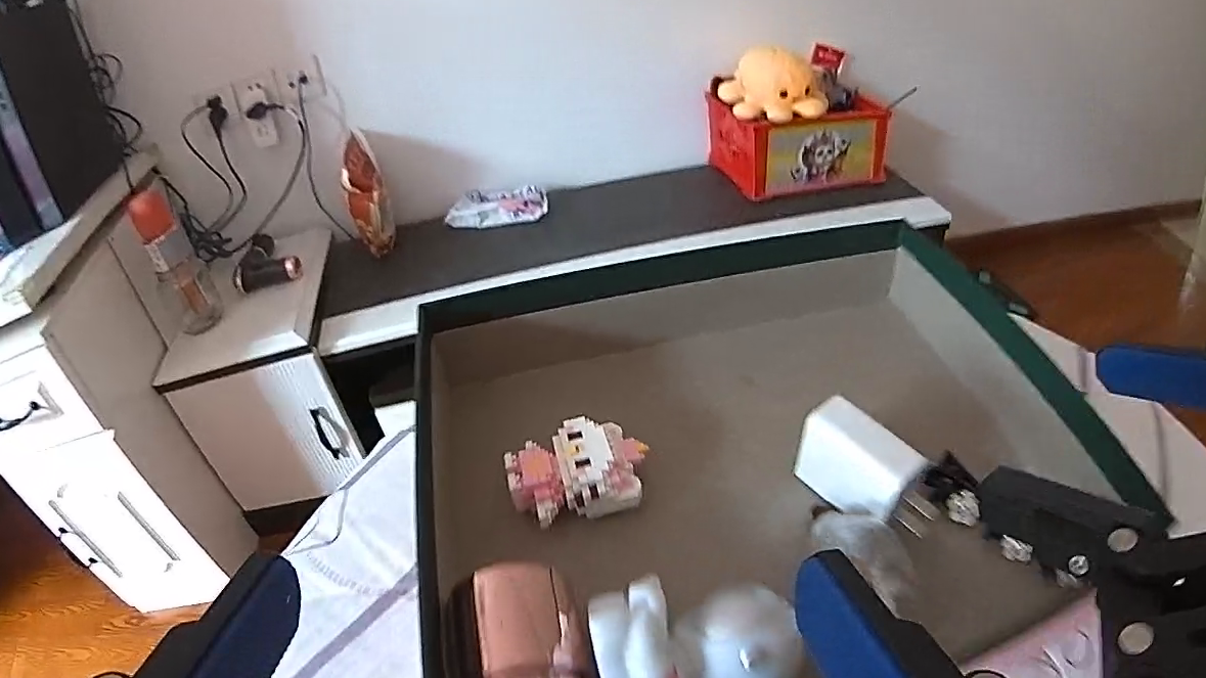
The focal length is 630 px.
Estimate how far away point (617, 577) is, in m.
0.24
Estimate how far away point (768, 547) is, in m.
0.24
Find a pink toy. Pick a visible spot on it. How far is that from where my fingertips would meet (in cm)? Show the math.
Where the fingertips would meet: at (541, 542), depth ~ 13.1 cm
Pink toy: at (587, 478), depth ~ 25.1 cm
Ahead = object depth - fingertip depth = 25.1 - 13.1 = 12.0 cm
Right of the fingertips ~ 1.8 cm
Down from the fingertips ~ 0.5 cm
Distance = sqrt(ahead**2 + right**2 + down**2) = sqrt(12.0**2 + 1.8**2 + 0.5**2) = 12.1 cm
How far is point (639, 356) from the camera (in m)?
0.34
